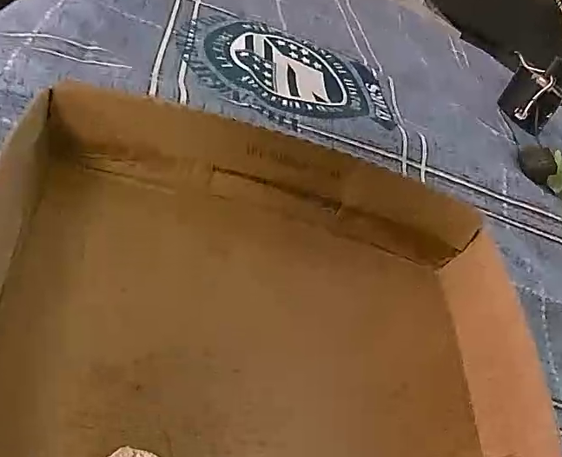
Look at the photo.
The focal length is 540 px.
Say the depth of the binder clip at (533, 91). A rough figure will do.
50 centimeters.

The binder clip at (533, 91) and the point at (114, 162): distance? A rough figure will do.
46 centimeters.

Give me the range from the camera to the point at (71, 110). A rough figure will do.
19 centimeters.

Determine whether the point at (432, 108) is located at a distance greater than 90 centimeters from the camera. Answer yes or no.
No.

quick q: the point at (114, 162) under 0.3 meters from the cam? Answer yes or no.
Yes.

